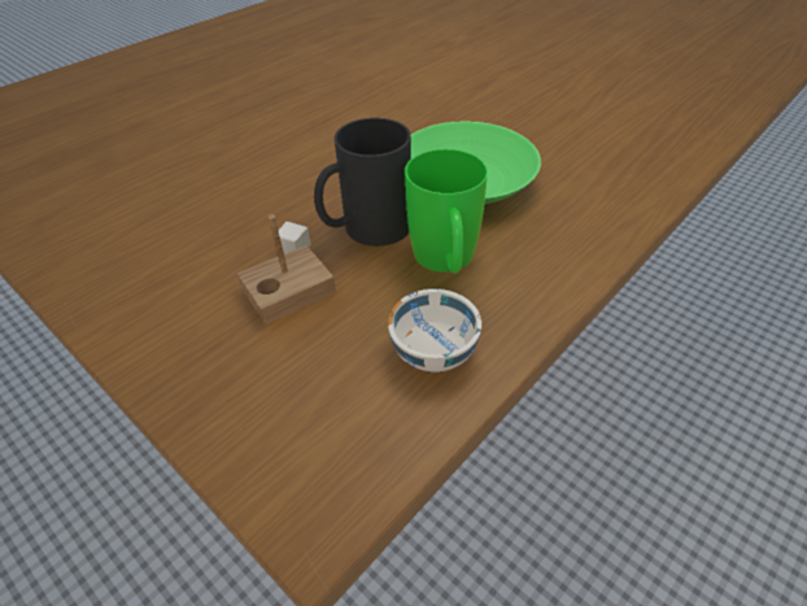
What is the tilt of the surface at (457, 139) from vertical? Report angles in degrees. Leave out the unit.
46
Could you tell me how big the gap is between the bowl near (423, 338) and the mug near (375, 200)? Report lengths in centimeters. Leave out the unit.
12
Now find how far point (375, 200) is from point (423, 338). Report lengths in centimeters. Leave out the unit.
16
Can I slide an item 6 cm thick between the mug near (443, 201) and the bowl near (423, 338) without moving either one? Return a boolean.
False
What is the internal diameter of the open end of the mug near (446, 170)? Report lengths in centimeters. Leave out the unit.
8
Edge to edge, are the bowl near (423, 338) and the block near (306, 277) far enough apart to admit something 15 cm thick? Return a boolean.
False
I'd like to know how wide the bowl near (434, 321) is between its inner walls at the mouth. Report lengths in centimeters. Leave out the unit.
8
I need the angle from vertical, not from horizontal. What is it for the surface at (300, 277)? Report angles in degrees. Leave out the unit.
90
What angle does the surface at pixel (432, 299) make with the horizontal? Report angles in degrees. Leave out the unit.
83
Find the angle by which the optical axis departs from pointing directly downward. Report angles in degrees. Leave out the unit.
44
